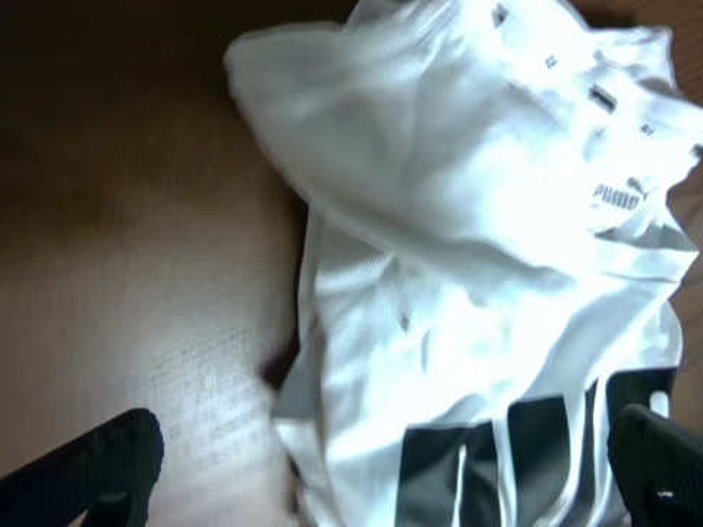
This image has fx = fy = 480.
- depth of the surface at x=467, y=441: 16.6 centimeters
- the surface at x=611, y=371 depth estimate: 18.3 centimeters
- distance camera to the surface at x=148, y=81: 14.6 centimeters
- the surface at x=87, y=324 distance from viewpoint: 15.3 centimeters
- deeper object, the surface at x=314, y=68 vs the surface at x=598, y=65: The surface at x=598, y=65
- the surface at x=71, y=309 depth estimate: 15.1 centimeters
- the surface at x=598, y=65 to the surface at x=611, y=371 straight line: 11.8 centimeters
